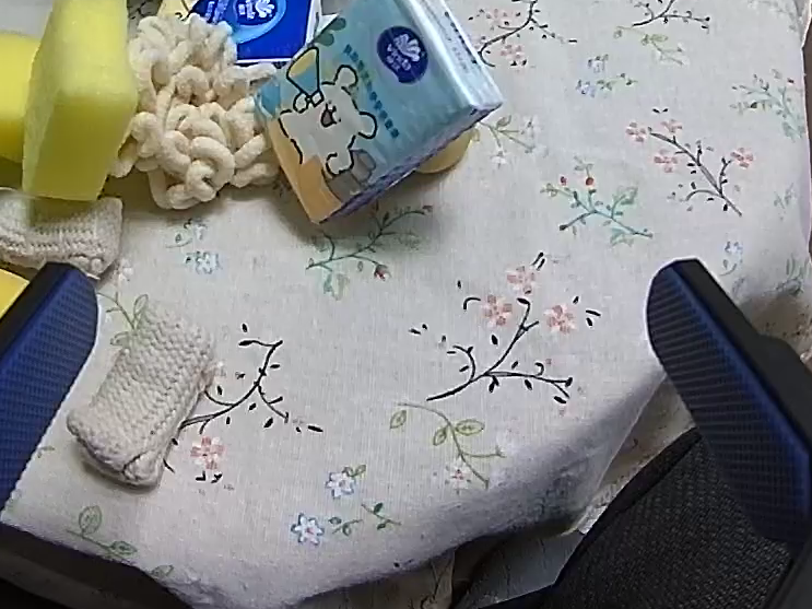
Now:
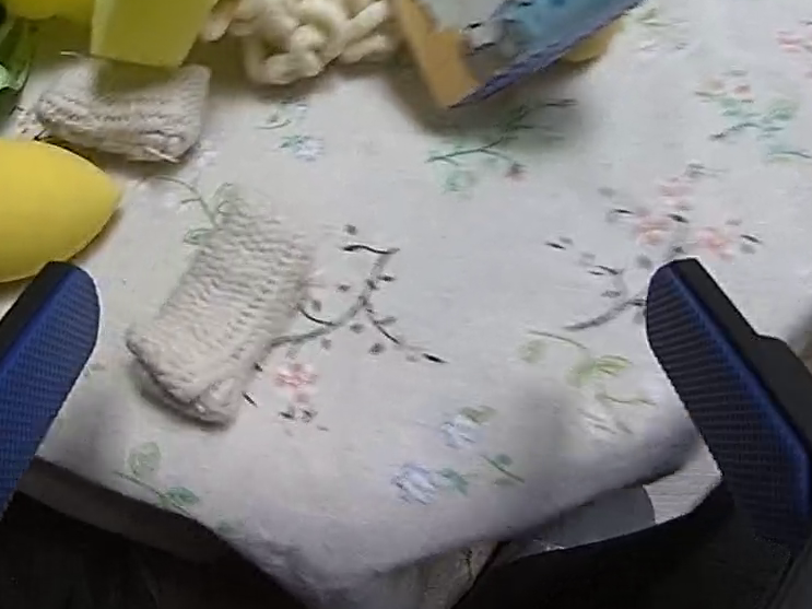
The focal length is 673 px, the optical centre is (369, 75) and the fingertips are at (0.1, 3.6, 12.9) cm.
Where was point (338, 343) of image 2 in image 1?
[238, 420]
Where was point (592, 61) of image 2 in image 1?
[449, 170]
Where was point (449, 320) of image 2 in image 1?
[328, 398]
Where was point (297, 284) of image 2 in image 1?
[201, 375]
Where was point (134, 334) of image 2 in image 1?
[74, 419]
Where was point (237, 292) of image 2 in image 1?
[151, 383]
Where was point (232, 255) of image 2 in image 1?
[145, 354]
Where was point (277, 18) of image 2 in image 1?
[173, 156]
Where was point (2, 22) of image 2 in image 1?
out of view
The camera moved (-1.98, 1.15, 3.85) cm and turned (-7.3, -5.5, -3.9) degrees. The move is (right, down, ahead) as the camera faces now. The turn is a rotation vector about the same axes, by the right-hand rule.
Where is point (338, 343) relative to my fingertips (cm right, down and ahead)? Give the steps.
Match in image 1: (238, 420)
Lens distortion: too large to triangulate
Depth ≈ 15.6 cm
Right of the camera ≈ -0.8 cm
Down from the camera ≈ 6.6 cm
Offset = (right, down, depth) - fingertips = (-0.8, 6.6, 15.6) - (0.1, 3.6, 12.9) = (-0.9, 3.0, 2.7) cm
Between the fingers? no
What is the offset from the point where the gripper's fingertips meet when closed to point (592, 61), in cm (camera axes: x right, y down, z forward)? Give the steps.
Match in image 1: (449, 170)
Lens distortion: too large to triangulate
Depth ≈ 21.1 cm
Right of the camera ≈ 7.3 cm
Down from the camera ≈ -0.5 cm
Offset = (right, down, depth) - fingertips = (7.3, -0.5, 21.1) - (0.1, 3.6, 12.9) = (7.2, -4.1, 8.2) cm
Between the fingers? no
